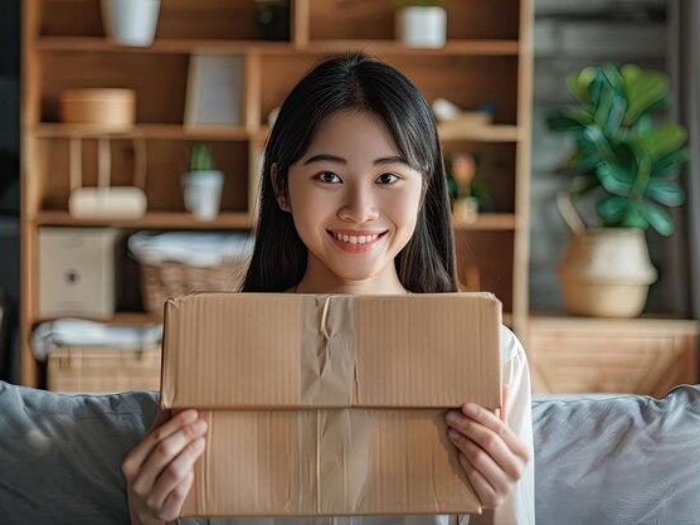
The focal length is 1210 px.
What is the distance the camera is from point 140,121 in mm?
4649

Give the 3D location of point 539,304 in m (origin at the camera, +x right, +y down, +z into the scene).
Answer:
(0.73, 0.16, 4.68)

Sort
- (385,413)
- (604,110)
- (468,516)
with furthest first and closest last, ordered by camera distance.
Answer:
(604,110), (468,516), (385,413)

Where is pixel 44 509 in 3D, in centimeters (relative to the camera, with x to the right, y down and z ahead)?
(-44, 36, 175)

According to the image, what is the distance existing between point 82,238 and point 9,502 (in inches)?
106

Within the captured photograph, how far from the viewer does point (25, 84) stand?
14.2ft

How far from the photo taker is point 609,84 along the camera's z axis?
4.13 metres

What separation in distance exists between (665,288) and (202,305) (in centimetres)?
356

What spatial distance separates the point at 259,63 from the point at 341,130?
120 inches

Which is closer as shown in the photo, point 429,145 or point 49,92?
point 429,145

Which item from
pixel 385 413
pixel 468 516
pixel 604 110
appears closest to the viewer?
pixel 385 413

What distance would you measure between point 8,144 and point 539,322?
219 centimetres

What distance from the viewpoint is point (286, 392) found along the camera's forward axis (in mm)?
1299

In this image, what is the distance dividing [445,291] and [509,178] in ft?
9.30

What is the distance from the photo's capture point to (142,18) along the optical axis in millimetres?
4297

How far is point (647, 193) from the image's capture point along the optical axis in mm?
4159

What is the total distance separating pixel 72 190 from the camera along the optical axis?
461 cm

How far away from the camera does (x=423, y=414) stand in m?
1.32

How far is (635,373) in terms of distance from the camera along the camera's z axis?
13.6ft

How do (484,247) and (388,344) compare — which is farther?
(484,247)

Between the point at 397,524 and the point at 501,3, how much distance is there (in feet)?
10.6

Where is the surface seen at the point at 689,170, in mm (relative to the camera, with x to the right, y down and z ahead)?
(1223, -331, 4365)

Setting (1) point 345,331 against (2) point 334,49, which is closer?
(1) point 345,331
